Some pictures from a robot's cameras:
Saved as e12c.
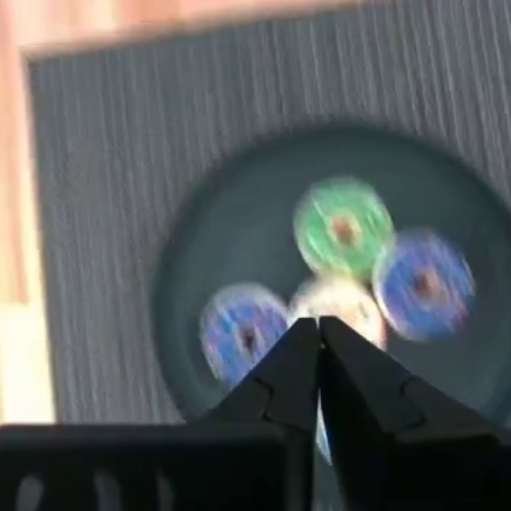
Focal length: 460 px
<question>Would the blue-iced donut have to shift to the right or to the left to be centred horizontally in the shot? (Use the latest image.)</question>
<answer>left</answer>
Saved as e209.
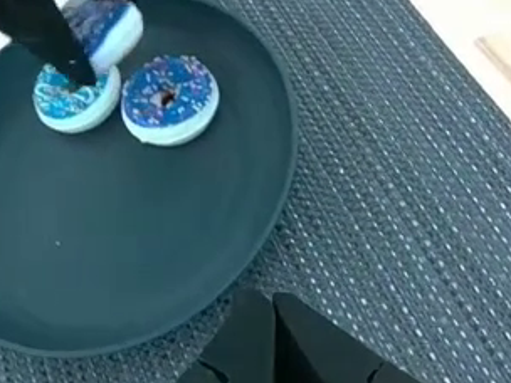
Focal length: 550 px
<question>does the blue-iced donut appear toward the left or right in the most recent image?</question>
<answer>left</answer>
